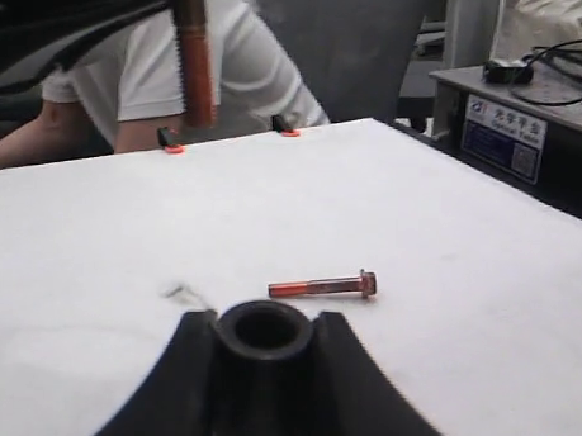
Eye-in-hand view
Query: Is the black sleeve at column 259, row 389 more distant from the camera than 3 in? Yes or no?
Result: yes
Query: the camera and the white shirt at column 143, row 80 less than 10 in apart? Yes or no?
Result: no
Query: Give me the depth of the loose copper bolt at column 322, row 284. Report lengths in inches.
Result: around 16.9 in
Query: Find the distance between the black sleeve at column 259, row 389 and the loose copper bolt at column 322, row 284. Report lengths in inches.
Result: around 12.9 in
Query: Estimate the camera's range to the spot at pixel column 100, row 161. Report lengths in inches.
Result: around 24.8 in
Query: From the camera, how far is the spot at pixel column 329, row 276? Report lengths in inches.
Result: around 17.6 in
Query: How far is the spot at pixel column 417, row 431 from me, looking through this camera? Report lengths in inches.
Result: around 3.2 in
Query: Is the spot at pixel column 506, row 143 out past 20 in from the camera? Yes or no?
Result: yes
